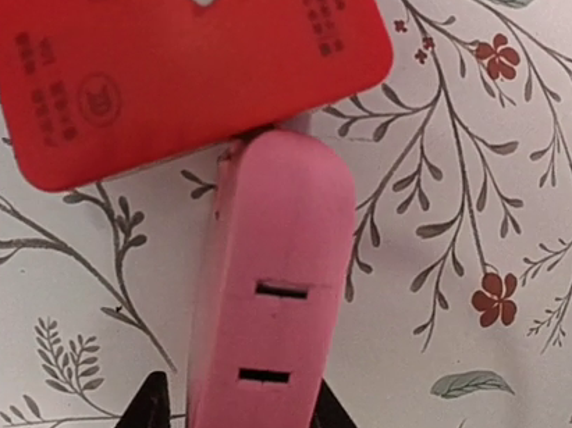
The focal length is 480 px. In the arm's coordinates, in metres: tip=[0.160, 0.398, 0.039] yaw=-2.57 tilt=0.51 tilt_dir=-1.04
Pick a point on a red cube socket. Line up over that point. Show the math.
Red cube socket: pixel (127, 68)
Spot straight below the gripper: (231, 390)
Offset right in the image ≈ -0.015 m
Offset up in the image ≈ 0.062 m
Image right, in the arm's axes = (cos(yaw), sin(yaw)) = (cos(-2.57), sin(-2.57)) = (-0.841, -0.541)
Image up, in the arm's axes = (-sin(yaw), cos(yaw)) = (0.541, -0.841)
Move = offset right × image right + offset up × image up = -0.015 × (-0.841, -0.541) + 0.062 × (0.541, -0.841) = (0.046, -0.044) m
New position = tip + move = (0.160, 0.398) + (0.046, -0.044) = (0.206, 0.354) m
Length of the move = √(0.046² + (-0.044)²) = 0.064 m
Lined up before moving (within 0.02 m)? 0.064 ≥ 0.02, so no
